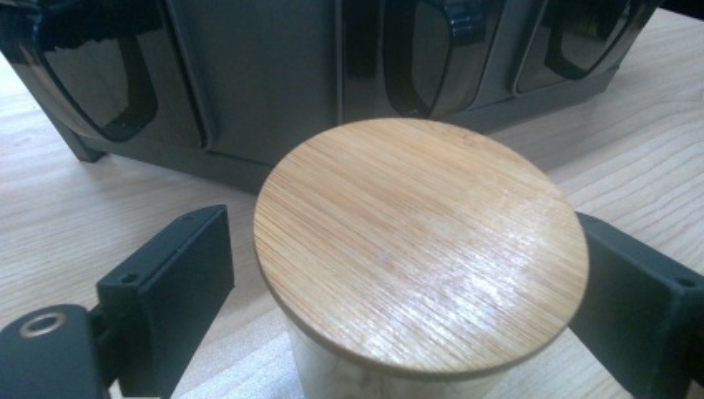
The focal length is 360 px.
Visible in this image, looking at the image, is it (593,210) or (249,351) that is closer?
(249,351)

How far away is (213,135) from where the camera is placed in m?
0.149

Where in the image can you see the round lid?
[419,245]

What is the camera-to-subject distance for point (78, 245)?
144 mm

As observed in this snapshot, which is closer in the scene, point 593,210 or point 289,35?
point 289,35

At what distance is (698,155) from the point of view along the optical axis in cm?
19.0

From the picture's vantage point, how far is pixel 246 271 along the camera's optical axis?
0.442 feet

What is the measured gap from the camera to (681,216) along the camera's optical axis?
158 mm

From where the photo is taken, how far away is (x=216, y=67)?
5.07 inches

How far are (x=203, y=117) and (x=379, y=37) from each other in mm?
75

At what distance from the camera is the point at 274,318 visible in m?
0.124

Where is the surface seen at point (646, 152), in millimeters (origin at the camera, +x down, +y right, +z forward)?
(-26, 158, 191)

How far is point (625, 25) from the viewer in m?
0.207

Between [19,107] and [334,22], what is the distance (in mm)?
212

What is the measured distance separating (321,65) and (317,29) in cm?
1.3

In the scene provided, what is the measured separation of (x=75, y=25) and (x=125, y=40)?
0.014m

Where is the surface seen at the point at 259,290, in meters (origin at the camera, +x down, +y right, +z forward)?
(0.033, -0.034, 0.131)
